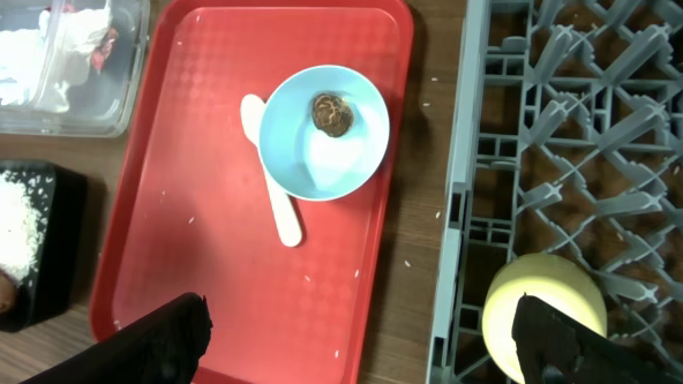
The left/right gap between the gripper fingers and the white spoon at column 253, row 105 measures 11 cm to the left.
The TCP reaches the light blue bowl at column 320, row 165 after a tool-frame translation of 4 cm to the left, 7 cm down and 26 cm forward.
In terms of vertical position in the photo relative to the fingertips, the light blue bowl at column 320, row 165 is further up.
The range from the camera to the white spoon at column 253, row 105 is 38 cm.
